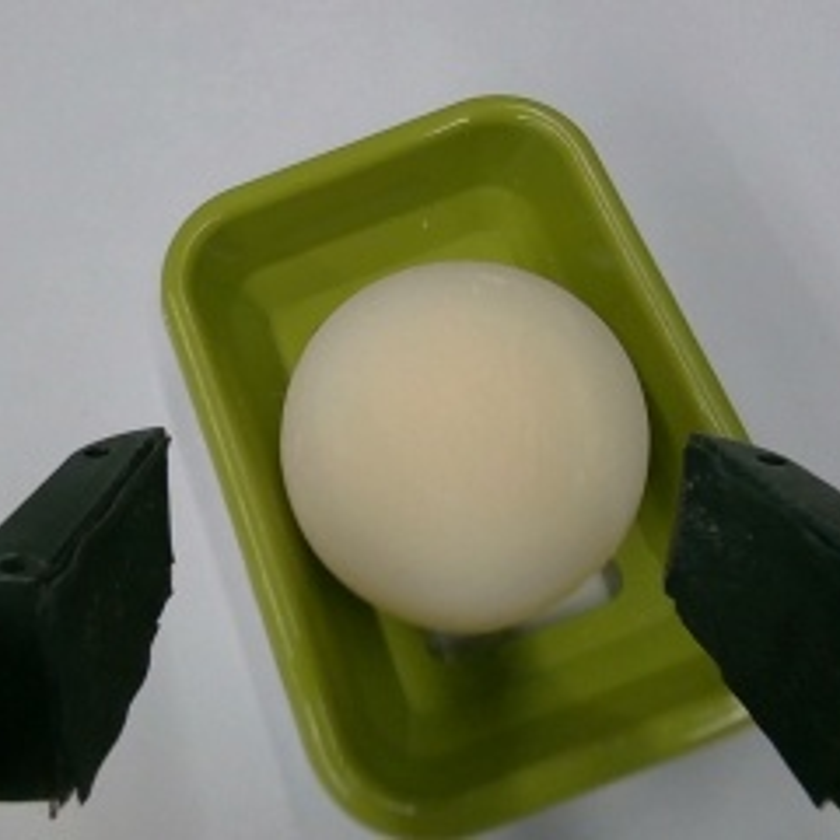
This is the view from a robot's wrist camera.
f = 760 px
Is the width of the cream-white ball located at (467, 432) too great for fingers that open to 2.8 centimetres? Answer in JSON.
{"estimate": true}

From the green soap dish located at (456, 740), which vertical direction in the image leads to the cream-white ball located at (467, 432)? Say up or down. Answer in JSON.
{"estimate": "up"}

